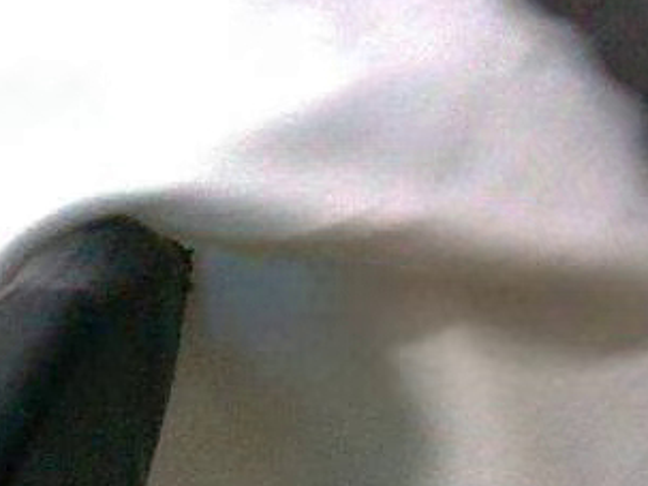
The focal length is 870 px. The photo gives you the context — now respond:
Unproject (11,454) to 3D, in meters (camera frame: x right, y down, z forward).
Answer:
(-0.022, 0.015, 0.064)

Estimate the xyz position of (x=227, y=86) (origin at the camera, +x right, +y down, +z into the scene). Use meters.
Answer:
(-0.011, -0.019, 0.104)

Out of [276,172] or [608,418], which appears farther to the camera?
[608,418]

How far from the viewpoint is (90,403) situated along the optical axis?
73mm

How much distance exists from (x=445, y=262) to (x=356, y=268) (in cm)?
1.2

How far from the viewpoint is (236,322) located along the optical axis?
99 mm

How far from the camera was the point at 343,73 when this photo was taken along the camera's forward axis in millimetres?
108

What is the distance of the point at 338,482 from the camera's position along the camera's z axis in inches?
4.25

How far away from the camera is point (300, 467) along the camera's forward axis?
106mm

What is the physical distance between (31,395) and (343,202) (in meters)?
0.042

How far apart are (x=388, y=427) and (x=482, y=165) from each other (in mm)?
36

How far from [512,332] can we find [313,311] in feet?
0.094

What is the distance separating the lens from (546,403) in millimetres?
115

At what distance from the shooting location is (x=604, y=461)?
0.114 meters

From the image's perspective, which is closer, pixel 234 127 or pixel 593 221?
pixel 234 127

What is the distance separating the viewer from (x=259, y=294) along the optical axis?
0.100 metres

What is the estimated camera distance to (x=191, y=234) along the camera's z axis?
0.300 feet

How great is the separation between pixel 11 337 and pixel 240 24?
5.8cm

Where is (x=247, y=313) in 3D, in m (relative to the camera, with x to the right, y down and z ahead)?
(-0.008, 0.008, 0.100)

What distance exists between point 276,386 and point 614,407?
4.7 centimetres
